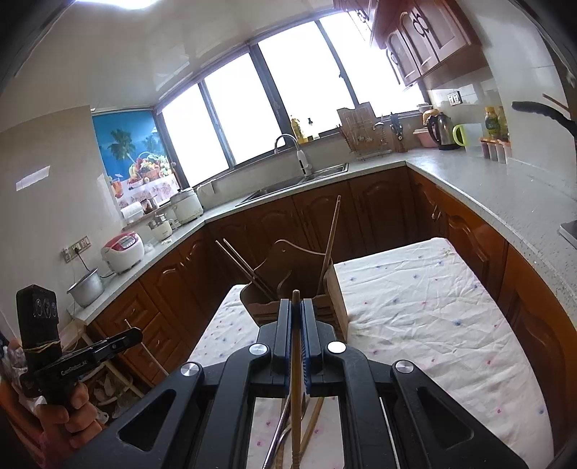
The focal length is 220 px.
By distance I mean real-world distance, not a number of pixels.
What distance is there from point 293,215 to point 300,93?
1.179 metres

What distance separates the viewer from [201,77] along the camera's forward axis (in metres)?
1.650

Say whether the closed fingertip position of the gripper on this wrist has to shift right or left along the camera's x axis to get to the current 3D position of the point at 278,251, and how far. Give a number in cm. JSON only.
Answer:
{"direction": "left", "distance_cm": 2.5}

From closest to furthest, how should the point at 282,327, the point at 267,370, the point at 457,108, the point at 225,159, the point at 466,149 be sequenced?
the point at 267,370 → the point at 282,327 → the point at 466,149 → the point at 457,108 → the point at 225,159

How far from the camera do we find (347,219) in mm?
1314

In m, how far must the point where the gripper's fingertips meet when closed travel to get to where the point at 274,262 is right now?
0.247

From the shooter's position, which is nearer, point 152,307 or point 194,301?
point 152,307

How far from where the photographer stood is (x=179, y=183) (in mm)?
2232

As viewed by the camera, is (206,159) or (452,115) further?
(206,159)

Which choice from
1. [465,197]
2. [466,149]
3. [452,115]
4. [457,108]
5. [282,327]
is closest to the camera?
[282,327]

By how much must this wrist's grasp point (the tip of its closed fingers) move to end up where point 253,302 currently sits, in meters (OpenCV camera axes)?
(-0.067, 0.056, 0.231)

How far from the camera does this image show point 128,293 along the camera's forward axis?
0.908 m

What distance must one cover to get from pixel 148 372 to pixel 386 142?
2.087 meters

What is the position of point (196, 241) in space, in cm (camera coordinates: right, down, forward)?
(-68.1, -3.9, 146.4)

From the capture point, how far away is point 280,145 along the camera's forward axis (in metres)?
1.813

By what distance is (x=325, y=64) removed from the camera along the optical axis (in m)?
1.432

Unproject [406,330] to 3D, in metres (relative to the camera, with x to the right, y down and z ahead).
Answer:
(0.187, 0.138, 0.314)

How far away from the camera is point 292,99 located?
1.654 m

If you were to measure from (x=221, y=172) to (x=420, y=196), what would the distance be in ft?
6.023

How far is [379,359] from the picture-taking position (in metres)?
0.290

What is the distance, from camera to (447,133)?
0.960 m

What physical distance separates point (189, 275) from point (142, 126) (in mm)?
1802

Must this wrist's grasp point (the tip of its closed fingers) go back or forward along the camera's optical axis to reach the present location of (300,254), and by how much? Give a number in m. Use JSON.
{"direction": "forward", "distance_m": 0.226}

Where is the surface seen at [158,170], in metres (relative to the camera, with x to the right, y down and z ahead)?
(-1.428, -0.817, 1.944)

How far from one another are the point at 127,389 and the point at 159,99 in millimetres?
2756

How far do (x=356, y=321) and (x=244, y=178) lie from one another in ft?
6.023

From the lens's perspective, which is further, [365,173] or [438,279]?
[365,173]
